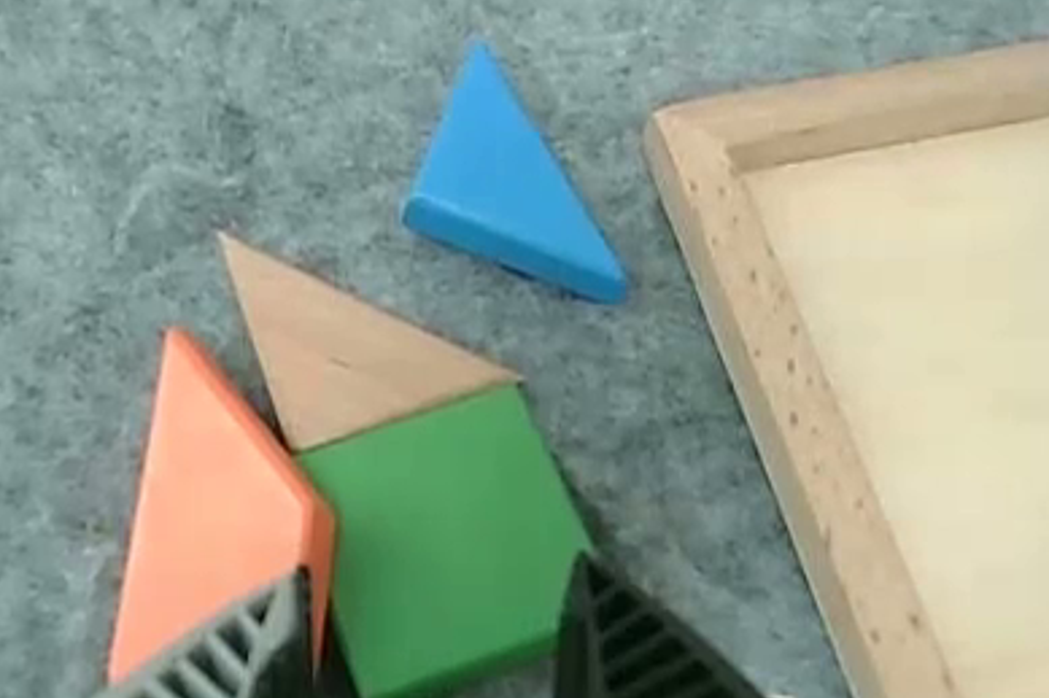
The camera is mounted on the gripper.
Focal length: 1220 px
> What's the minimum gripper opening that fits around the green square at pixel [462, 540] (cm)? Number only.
3.2
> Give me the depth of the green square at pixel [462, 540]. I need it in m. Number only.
0.155
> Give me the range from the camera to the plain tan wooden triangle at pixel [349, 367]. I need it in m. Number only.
0.158
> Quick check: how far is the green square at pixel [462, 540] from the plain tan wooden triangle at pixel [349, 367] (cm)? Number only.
2.7
